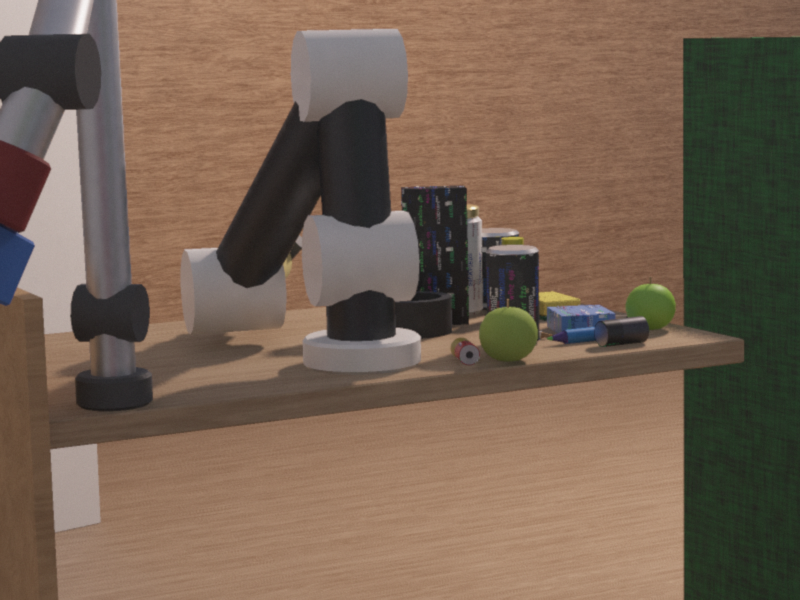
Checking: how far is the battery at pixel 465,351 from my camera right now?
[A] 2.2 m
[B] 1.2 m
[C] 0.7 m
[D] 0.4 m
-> [A] 2.2 m
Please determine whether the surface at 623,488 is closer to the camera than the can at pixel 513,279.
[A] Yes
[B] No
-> [B] No
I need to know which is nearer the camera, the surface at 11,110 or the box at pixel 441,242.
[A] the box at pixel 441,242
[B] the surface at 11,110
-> [B] the surface at 11,110
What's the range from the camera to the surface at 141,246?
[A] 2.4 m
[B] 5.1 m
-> [B] 5.1 m
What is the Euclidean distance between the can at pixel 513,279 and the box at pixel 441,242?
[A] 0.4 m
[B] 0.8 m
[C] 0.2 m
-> [C] 0.2 m
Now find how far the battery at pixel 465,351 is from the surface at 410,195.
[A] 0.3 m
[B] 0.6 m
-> [A] 0.3 m
